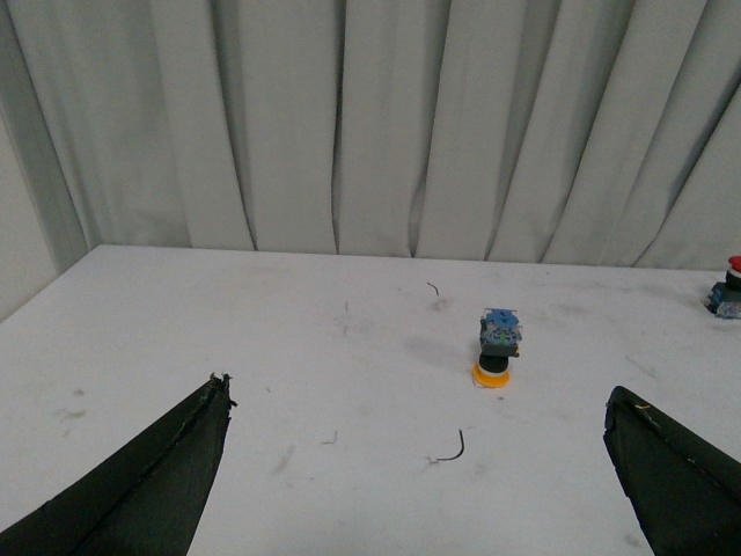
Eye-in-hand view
fingertip plane to the yellow cap:
0.280 meters
lateral correction for the yellow cap:
right
